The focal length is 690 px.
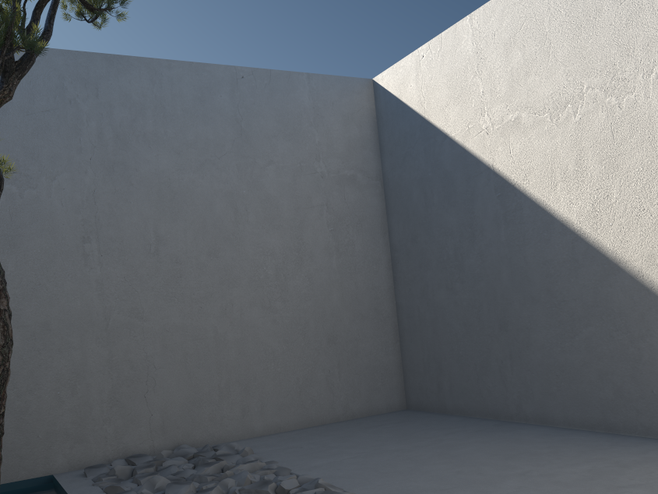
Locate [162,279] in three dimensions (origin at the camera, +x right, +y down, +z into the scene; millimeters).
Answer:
(-1151, 225, 4772)

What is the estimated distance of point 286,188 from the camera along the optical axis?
17.5 feet

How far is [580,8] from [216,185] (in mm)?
2650

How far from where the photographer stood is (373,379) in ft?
17.9

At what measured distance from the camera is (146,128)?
16.0ft

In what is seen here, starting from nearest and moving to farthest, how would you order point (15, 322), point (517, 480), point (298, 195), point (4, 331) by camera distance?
point (4, 331) → point (517, 480) → point (15, 322) → point (298, 195)

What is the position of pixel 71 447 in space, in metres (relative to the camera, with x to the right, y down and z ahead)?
(-1.64, 1.28, 4.34)

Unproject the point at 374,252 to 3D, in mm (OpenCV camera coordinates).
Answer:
(369, 42, 5621)

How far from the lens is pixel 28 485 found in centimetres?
420

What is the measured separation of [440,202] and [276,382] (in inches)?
70.7

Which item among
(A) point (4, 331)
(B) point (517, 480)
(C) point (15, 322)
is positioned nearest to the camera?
(A) point (4, 331)

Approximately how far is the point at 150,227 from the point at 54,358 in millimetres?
1076

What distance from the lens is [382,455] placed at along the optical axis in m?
3.83

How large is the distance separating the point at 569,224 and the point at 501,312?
0.82 m

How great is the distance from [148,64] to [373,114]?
186 cm

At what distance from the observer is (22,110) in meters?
4.51

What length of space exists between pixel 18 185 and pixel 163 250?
0.99 metres

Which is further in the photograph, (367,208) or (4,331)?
(367,208)

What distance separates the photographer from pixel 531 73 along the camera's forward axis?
4.27m

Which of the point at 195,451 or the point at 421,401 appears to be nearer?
the point at 195,451

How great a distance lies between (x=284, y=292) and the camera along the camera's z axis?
5193mm

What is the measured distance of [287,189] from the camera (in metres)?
5.33

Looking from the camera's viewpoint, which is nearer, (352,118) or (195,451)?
(195,451)
